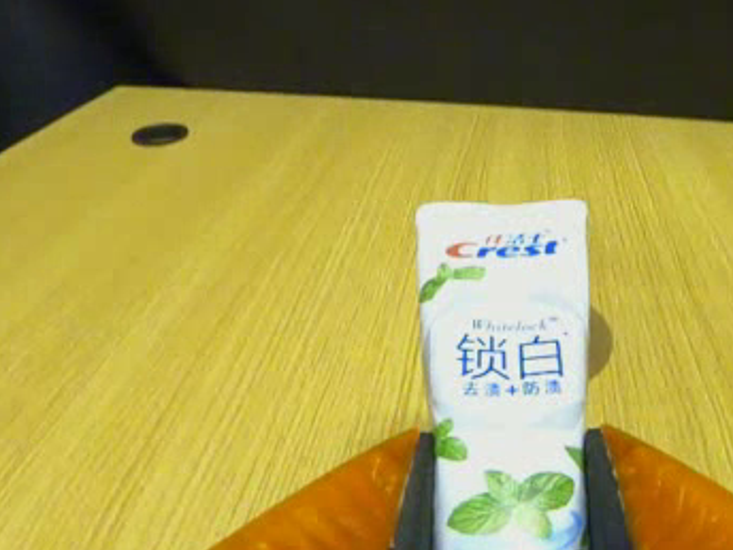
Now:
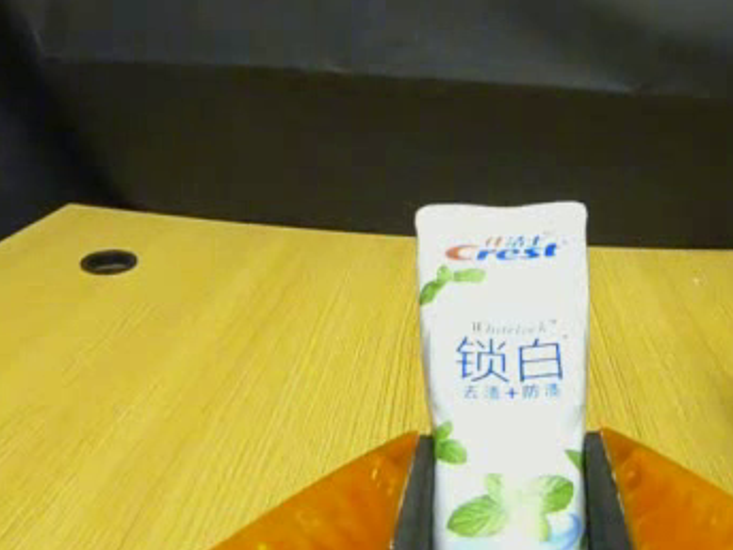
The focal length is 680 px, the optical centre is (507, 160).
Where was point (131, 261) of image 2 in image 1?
[181, 132]
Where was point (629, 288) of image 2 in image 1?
[674, 158]
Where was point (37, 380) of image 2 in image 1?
[91, 241]
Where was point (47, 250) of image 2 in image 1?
[96, 129]
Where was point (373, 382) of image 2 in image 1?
hidden
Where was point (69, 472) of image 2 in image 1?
[122, 321]
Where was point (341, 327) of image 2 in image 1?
[394, 185]
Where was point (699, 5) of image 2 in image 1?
out of view
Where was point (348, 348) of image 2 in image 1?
[400, 203]
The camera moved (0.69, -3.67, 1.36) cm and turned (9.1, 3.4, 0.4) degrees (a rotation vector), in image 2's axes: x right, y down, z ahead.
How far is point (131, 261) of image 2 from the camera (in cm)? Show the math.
In image 1: (181, 132)
Lens distortion: too large to triangulate
Estimated depth ≈ 52.3 cm
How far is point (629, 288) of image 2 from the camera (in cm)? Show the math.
In image 1: (674, 158)
Lens distortion: too large to triangulate
Estimated depth ≈ 57.8 cm
